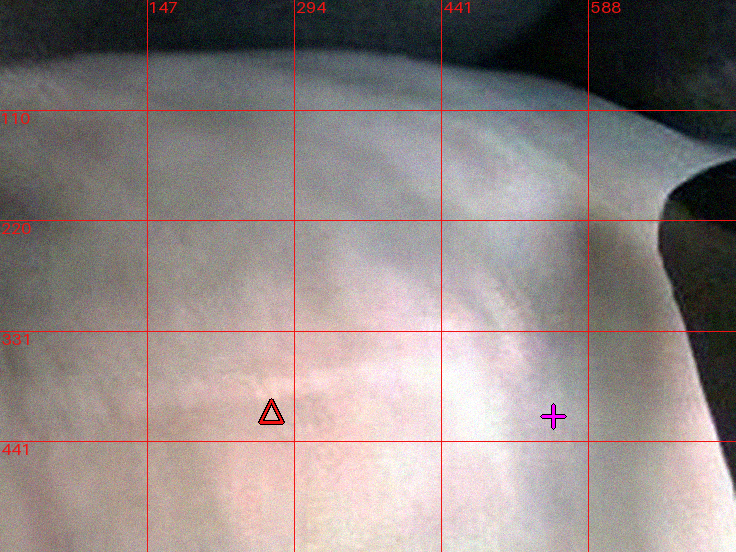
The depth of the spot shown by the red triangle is 8.3 cm.
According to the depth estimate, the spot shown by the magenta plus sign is 9.8 cm from the camera.
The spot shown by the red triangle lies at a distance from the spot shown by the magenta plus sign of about 2.7 cm.
